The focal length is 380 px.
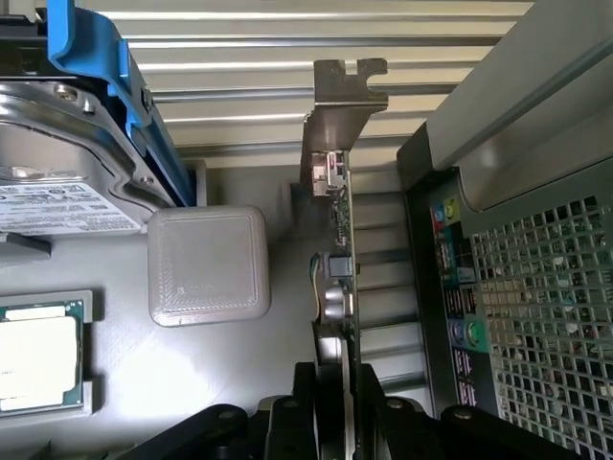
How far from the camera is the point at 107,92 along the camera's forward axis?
0.09 metres

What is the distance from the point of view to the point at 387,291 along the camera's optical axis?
244mm

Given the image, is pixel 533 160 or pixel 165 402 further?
pixel 165 402

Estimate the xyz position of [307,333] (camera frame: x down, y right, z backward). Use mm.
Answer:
(60, 1, -227)

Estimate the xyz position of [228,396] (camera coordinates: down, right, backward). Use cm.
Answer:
(9.2, -4.4, -21.3)

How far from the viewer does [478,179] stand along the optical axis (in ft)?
0.65

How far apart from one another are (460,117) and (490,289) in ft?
0.28

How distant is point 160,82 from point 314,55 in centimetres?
11.0

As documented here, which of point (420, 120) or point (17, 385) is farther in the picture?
point (420, 120)

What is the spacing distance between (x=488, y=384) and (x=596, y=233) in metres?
0.10

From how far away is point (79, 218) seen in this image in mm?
170

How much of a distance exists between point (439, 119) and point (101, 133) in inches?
6.36

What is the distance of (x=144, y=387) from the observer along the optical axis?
8.15 inches

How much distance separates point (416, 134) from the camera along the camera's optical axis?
225mm

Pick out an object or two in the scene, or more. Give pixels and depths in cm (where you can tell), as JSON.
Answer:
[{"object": "gpu", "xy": [341, 279], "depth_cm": 12.7}, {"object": "blue caddy", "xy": [100, 50], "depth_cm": 8.5}, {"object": "silver bracket", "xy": [343, 104]}, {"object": "processor chip", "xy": [34, 355], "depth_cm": 19.0}]

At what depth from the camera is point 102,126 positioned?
10.2 cm

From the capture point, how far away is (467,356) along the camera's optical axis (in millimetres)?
208
